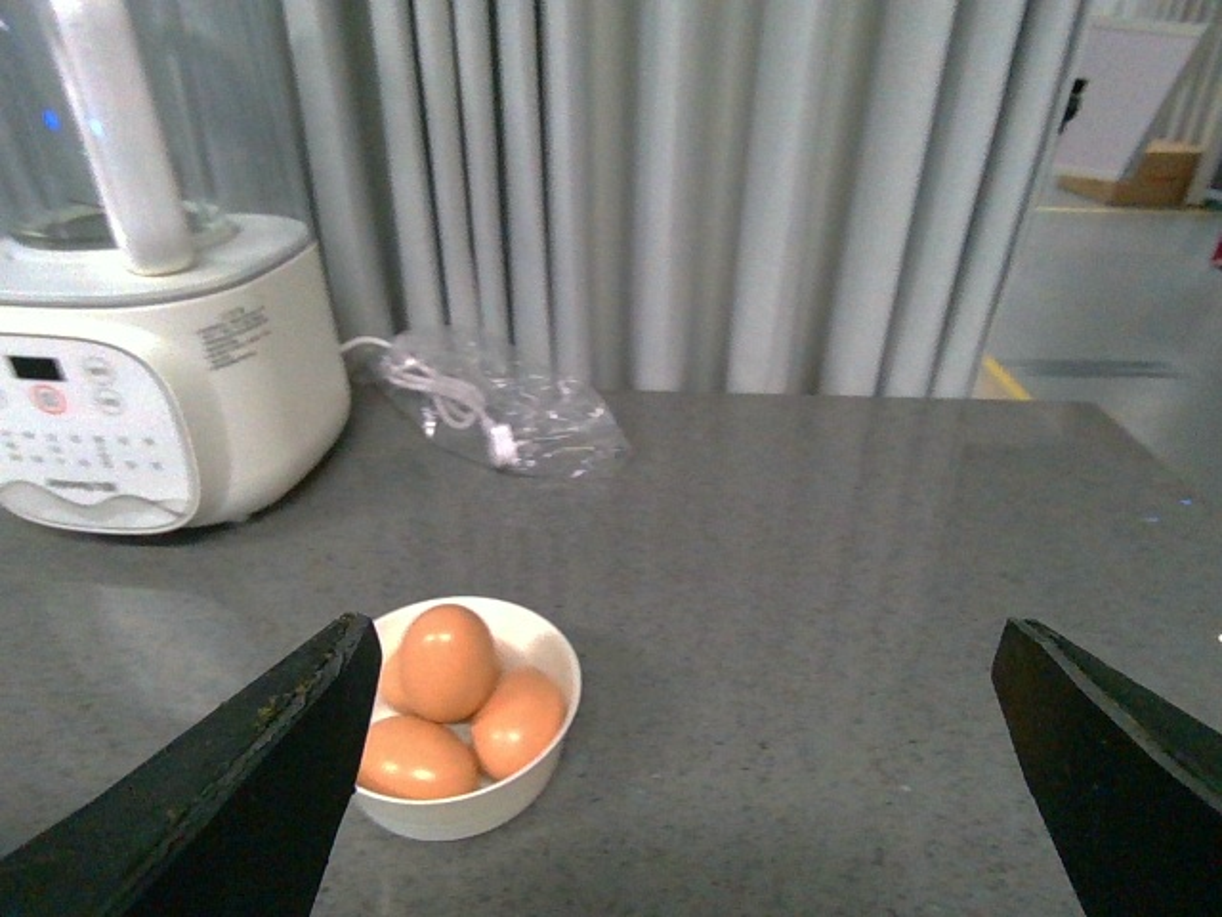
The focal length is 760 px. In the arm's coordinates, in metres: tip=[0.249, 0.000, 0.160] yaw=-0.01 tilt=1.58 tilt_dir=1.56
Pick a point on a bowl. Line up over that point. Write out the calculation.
Bowl: pixel (459, 812)
Going straight down, the gripper lands: below the image
Gap right in the image ≈ -0.064 m
Gap up in the image ≈ 0.117 m
Image right, in the arm's axes = (cos(yaw), sin(yaw)) = (cos(-0.01), sin(-0.01)) = (1.000, -0.010)
Image up, in the arm's axes = (-sin(yaw), cos(yaw)) = (0.010, 1.000)
Move = gap right · image right + gap up · image up = -0.064 · (1.000, -0.010) + 0.117 · (0.010, 1.000) = (-0.063, 0.118) m
New position = tip + move = (0.249, 0.000) + (-0.063, 0.118) = (0.186, 0.118) m
Distance to move = √((-0.063)² + 0.118²) = 0.134 m
Lined up before moving (within 0.02 m)? 0.134 ≥ 0.02, so no
